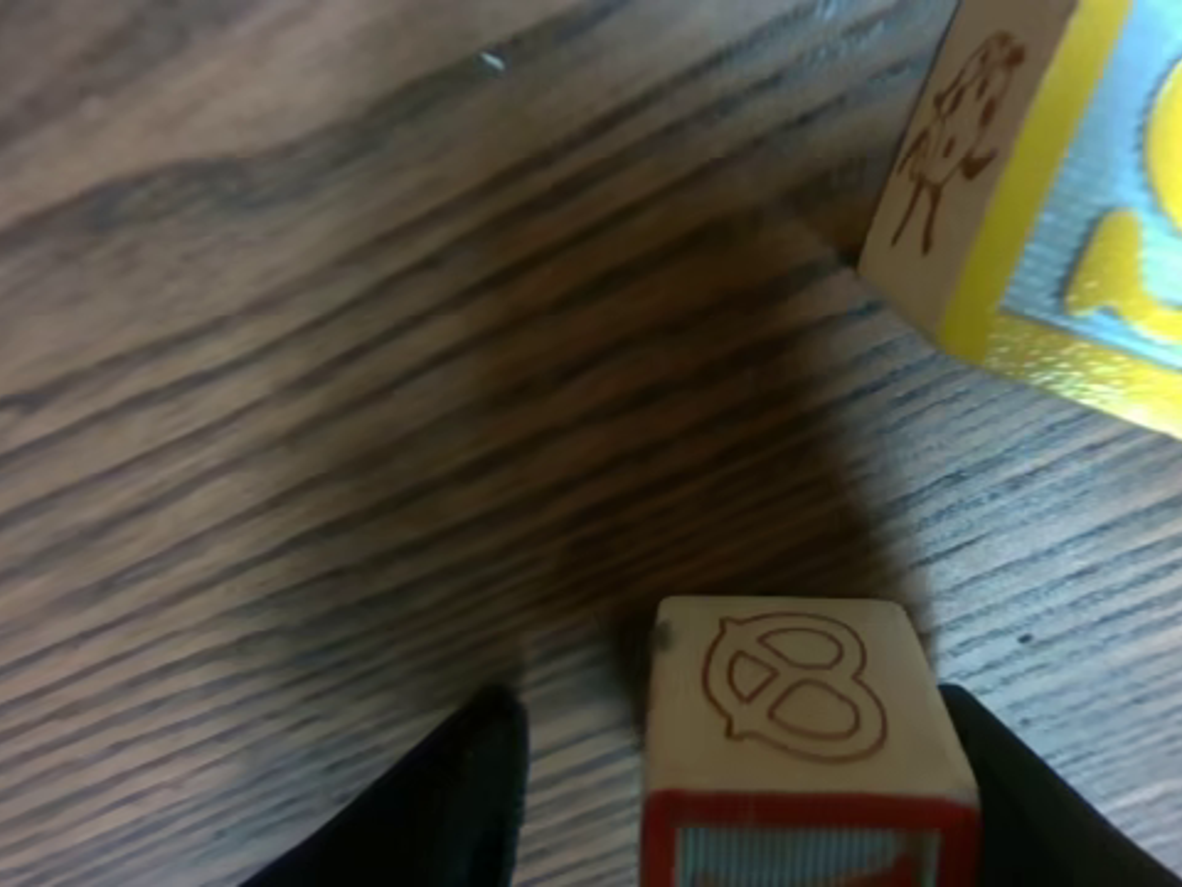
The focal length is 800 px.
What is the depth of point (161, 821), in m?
0.110
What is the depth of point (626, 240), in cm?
8.2
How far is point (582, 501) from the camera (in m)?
0.093
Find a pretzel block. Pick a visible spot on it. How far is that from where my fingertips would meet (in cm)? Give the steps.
Where the fingertips would meet: pixel (704, 728), depth ~ 9.5 cm
Pretzel block: pixel (811, 789), depth ~ 6.9 cm
Forward = object depth - fingertip depth = 6.9 - 9.5 = -2.6 cm
Right of the fingertips ~ 1.0 cm
Down from the fingertips ~ -0.4 cm
Straight-line distance = sqrt(forward**2 + right**2 + down**2) = sqrt((-2.6)**2 + 1.0**2 + (-0.4)**2) = 2.8 cm
